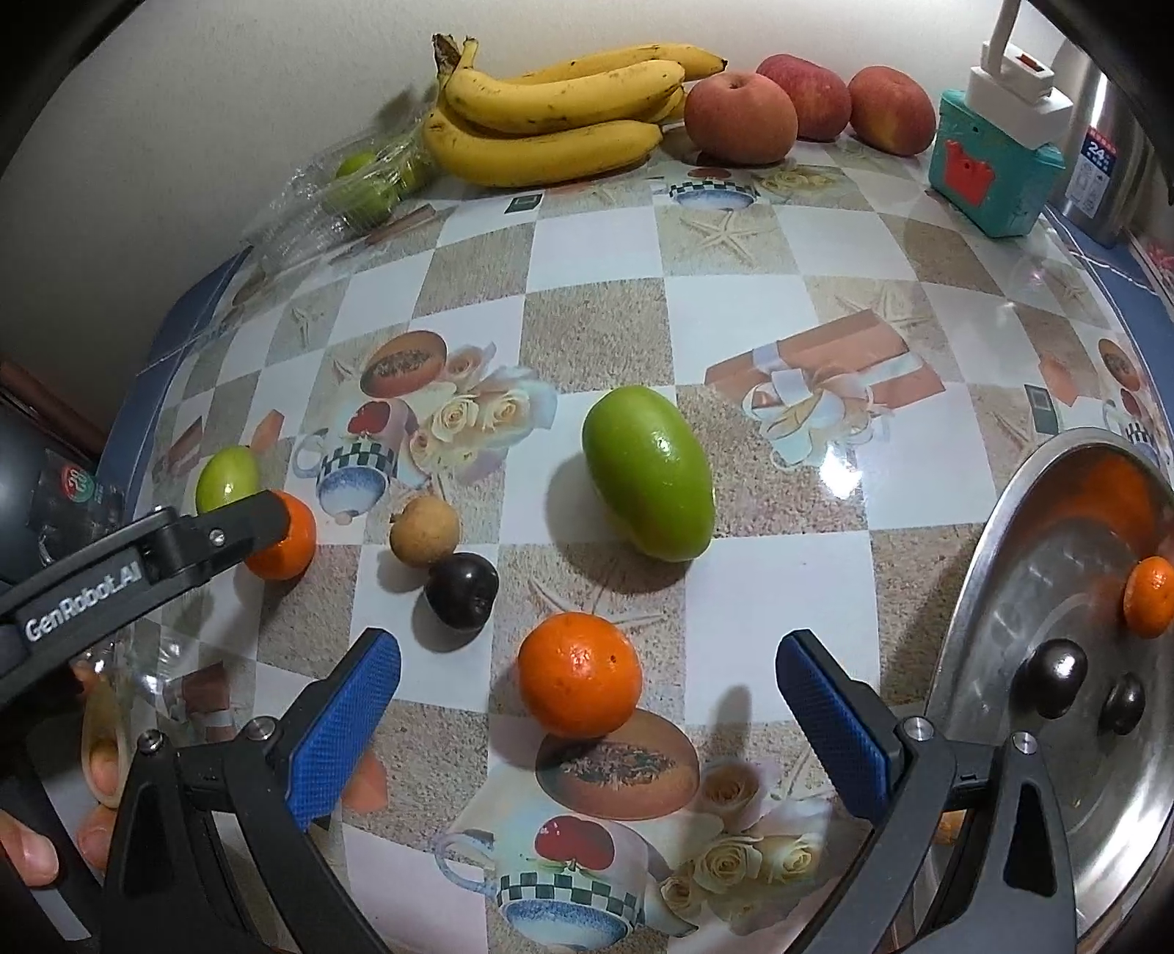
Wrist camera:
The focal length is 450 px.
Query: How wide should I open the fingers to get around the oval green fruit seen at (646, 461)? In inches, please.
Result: 1.3 inches
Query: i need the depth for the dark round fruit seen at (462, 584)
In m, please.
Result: 0.140 meters
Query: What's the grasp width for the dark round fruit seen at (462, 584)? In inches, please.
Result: 0.9 inches
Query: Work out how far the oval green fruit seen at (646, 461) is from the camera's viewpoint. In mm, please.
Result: 126 millimeters
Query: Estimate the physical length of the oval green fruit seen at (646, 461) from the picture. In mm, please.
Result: 56 millimeters
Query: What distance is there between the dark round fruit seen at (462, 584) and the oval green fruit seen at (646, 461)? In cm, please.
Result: 7.0 centimeters
